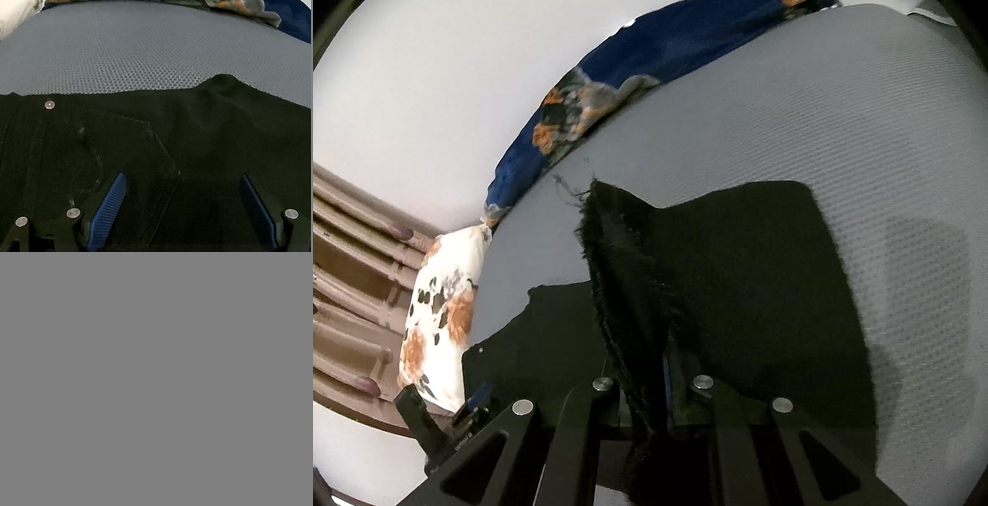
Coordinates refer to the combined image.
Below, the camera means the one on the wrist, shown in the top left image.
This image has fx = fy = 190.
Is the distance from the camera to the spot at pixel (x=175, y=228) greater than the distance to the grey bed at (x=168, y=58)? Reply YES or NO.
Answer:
NO.
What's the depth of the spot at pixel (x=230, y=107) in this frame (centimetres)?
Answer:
Its depth is about 19 centimetres.
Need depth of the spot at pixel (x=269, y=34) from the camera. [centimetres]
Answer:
About 38 centimetres from the camera.
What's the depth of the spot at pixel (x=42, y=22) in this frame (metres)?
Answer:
It's 0.36 metres away.
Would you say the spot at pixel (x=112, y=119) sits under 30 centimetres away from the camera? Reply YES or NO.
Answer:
YES.
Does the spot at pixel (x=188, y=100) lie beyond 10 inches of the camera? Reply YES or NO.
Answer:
NO.
